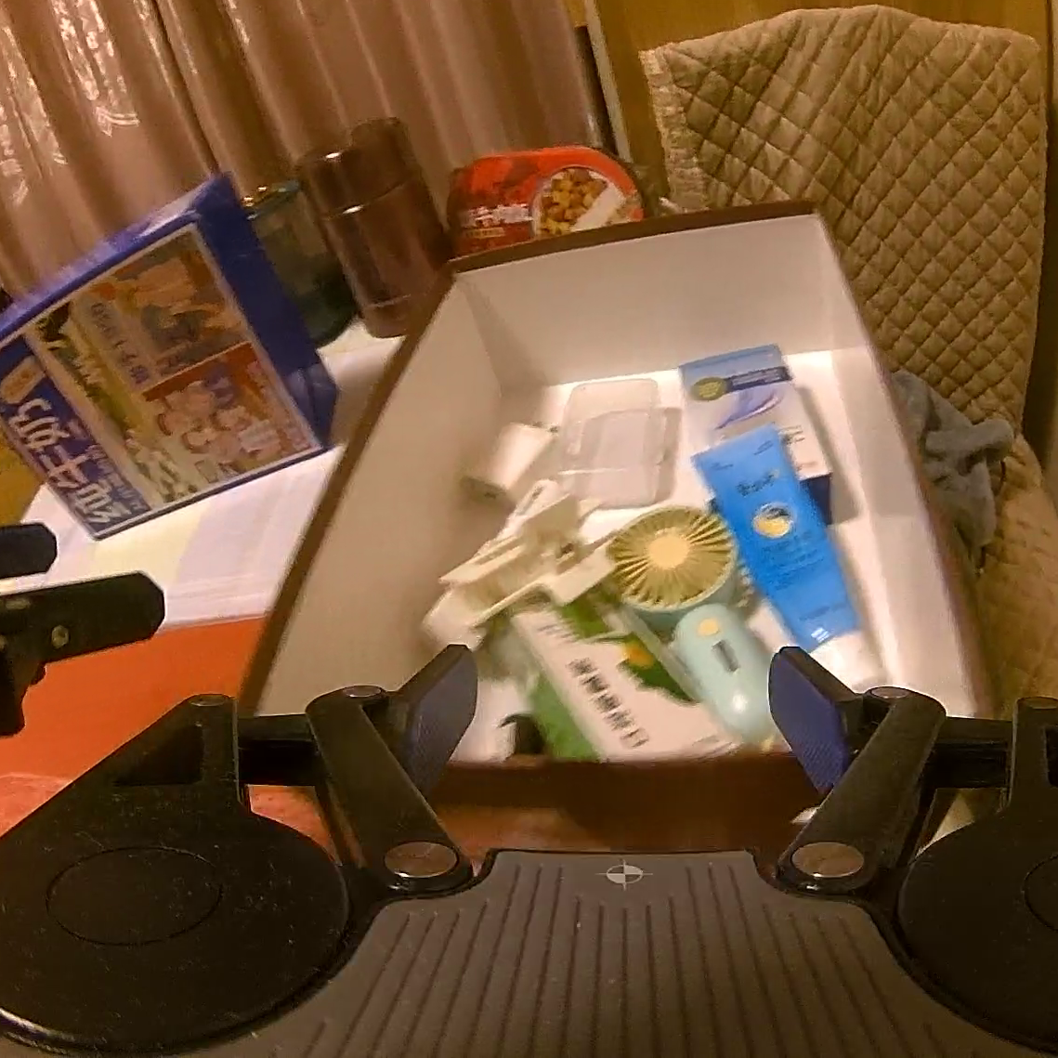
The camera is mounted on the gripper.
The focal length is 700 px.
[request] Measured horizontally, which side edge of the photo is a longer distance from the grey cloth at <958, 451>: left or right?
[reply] left
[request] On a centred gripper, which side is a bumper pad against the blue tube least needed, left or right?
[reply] left
